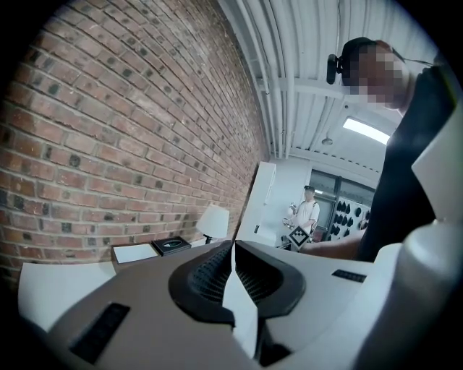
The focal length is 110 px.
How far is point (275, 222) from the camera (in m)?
2.414
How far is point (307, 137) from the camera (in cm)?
217.5
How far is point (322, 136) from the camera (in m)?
1.903
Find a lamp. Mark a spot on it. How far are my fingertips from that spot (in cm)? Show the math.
Where the fingertips would meet: pixel (238, 234), depth ≈ 11.0 cm
Lamp: pixel (213, 224), depth ≈ 64.1 cm
Forward = object depth - fingertip depth = 64.1 - 11.0 = 53.1 cm
Right of the fingertips ≈ -12.0 cm
Down from the fingertips ≈ 19.1 cm
Distance = √(forward² + right² + down²) = √(53.1² + (-12.0)² + 19.1²) = 57.7 cm
